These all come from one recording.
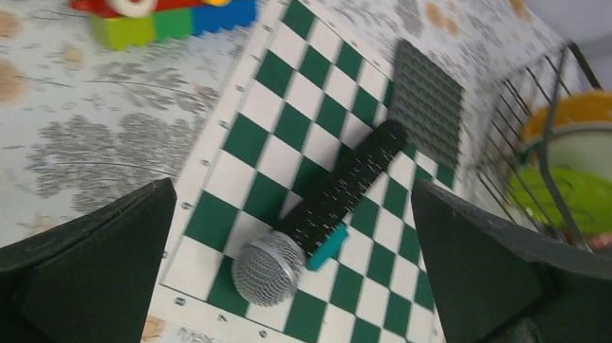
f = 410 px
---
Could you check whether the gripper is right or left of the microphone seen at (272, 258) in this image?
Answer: right
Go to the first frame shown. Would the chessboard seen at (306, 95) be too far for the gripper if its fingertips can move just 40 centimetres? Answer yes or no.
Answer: no
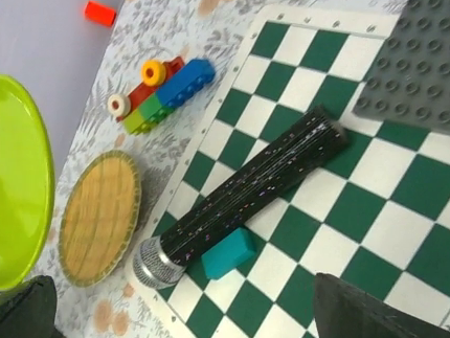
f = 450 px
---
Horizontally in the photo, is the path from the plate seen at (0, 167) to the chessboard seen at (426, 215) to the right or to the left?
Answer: right
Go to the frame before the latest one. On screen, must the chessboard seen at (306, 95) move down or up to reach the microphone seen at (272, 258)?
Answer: down
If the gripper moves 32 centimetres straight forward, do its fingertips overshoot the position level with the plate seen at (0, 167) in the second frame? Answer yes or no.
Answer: yes
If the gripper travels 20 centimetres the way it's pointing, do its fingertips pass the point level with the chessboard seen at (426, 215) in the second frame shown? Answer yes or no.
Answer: yes
